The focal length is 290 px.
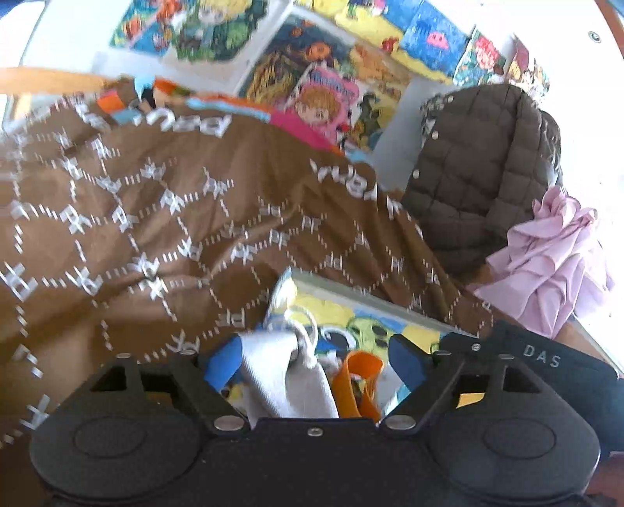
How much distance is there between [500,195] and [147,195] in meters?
0.773

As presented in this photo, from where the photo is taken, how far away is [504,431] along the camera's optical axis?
4.9cm

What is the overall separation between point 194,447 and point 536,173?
33.13 inches

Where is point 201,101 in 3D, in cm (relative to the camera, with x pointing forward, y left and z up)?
(52.6, 25.1, 36.8)

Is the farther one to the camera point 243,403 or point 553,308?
point 553,308

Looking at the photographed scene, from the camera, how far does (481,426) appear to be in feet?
0.172

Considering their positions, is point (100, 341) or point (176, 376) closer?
point (176, 376)

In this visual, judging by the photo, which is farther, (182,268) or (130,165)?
(130,165)

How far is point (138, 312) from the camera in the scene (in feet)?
0.730

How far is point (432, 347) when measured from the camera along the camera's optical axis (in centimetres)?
42.5

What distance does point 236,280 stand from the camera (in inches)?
14.25

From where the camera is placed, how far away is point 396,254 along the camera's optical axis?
1.777 ft

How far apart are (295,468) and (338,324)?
1.159 ft

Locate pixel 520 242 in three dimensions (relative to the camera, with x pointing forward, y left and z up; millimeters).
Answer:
(553, -473, 61)

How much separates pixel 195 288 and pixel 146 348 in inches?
4.42

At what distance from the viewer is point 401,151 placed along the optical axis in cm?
104.3

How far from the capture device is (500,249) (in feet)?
2.025

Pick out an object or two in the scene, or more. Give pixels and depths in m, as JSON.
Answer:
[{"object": "shallow grey box", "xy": [374, 302], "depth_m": 0.434}, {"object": "dark quilted jacket", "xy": [480, 172], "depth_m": 0.678}, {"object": "grey drawstring pouch", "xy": [281, 374], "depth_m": 0.220}, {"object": "pink cloth", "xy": [546, 265], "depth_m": 0.452}, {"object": "brown blanket", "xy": [137, 218], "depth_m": 0.304}]
